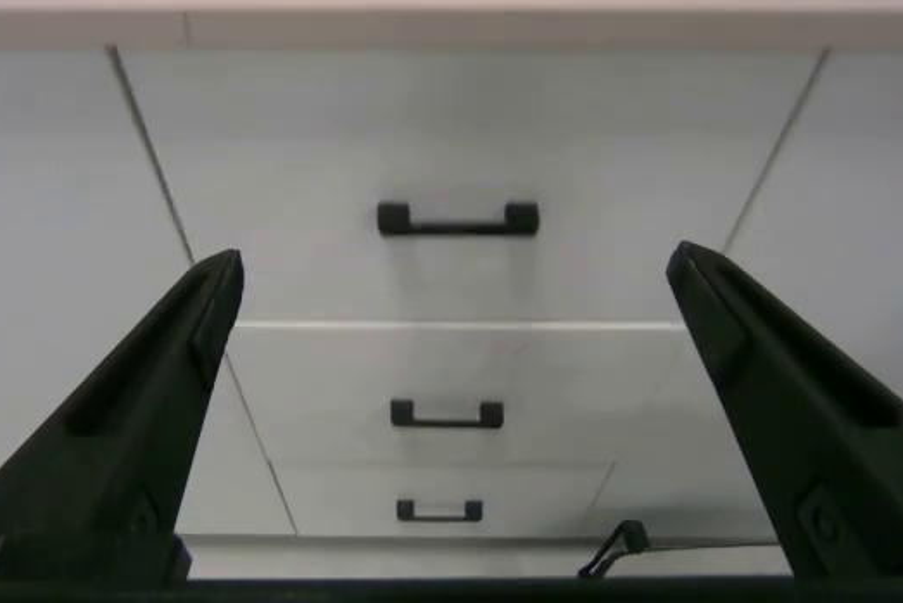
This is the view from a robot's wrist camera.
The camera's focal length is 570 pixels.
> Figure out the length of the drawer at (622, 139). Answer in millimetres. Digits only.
352
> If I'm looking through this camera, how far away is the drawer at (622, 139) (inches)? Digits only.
12.6
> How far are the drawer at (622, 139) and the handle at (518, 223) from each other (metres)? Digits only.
0.074
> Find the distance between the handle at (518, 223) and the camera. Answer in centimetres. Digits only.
34.6
